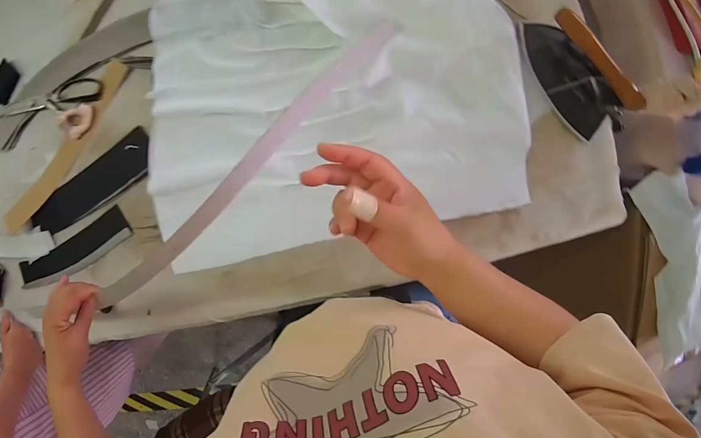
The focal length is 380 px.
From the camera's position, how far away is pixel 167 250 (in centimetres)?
36.3

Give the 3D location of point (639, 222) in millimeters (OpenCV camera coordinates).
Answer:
(617, -1, 630)

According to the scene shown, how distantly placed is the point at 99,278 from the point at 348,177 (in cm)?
43.5

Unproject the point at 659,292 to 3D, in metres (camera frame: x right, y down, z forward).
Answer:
(0.724, 0.161, 0.647)

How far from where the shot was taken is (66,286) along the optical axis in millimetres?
339

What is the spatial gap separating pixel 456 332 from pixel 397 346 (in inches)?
2.13

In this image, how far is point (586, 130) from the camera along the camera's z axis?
502 millimetres

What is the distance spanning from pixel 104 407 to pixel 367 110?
2.946ft

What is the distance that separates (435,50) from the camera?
1.493ft

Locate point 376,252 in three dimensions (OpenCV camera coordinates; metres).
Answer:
(0.025, 0.032, 0.356)

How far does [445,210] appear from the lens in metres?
0.509

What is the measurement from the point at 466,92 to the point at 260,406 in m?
0.447

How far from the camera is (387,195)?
1.067ft

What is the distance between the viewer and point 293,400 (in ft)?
0.856

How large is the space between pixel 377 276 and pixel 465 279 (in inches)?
9.28

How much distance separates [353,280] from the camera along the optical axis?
528mm

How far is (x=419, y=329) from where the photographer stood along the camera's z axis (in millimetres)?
284
